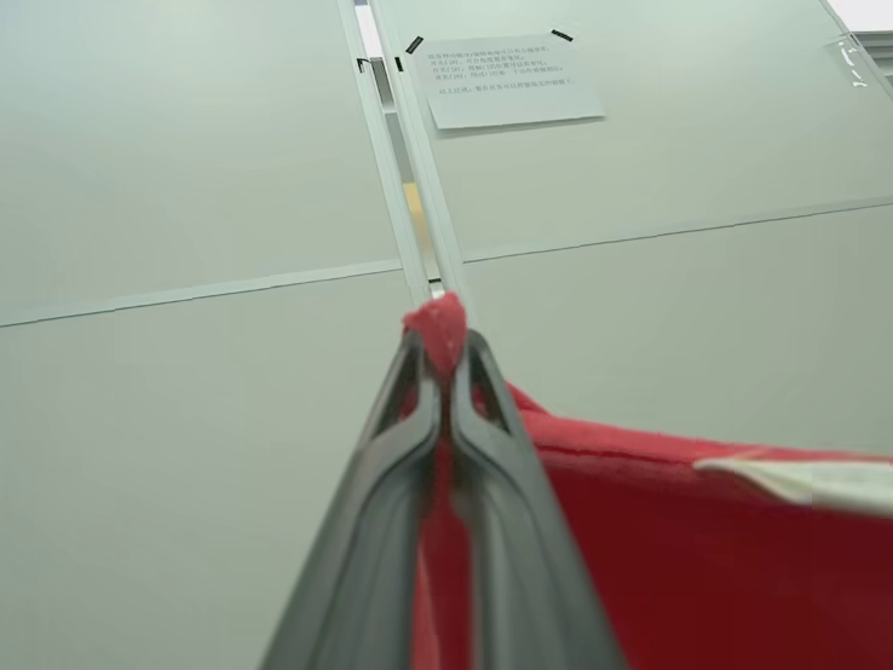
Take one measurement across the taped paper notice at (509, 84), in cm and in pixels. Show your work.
True size ≈ 13.3 cm
Edge pixels: (506, 37), (512, 123)
Size in the image = √((512 − 506)² + (123 − 37)²) = 86 px
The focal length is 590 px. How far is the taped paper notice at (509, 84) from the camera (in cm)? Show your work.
Distance = focal length × true size ÷ size in the image = 590 × 13.3 ÷ 86 = 91.2 cm
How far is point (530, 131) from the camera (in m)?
0.938
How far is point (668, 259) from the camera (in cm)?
89.7
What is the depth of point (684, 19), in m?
0.999
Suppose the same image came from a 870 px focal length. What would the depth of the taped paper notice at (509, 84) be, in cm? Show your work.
Distance = focal length × true size ÷ size in the image = 870 × 13.3 ÷ 86 = 134.5 cm
